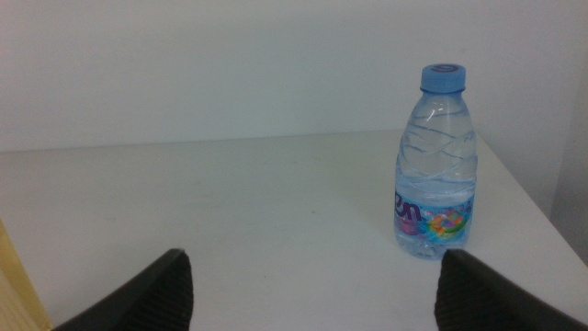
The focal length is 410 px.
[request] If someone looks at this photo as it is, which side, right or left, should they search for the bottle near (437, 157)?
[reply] right
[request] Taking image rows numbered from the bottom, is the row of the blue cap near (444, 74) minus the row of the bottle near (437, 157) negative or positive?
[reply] positive
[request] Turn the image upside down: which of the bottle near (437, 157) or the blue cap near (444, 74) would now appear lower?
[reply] the blue cap
